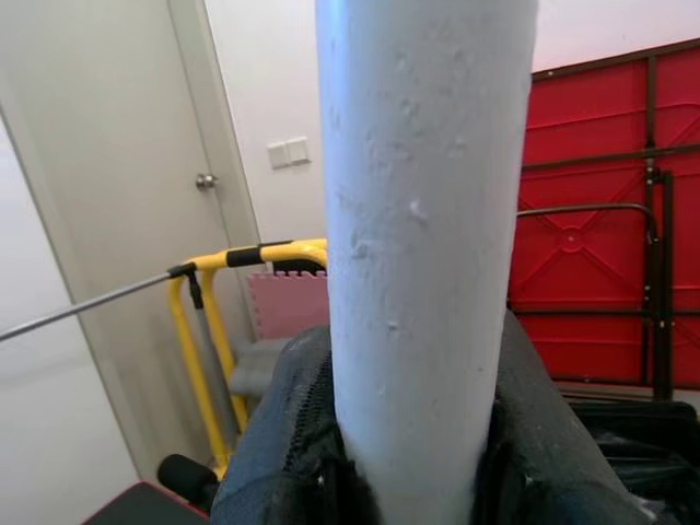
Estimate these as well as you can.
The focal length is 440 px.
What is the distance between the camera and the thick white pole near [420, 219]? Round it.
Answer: around 6 cm
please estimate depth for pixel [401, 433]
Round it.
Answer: around 6 cm
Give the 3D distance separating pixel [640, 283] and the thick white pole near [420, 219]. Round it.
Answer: around 121 cm
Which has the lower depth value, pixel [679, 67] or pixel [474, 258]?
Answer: pixel [474, 258]
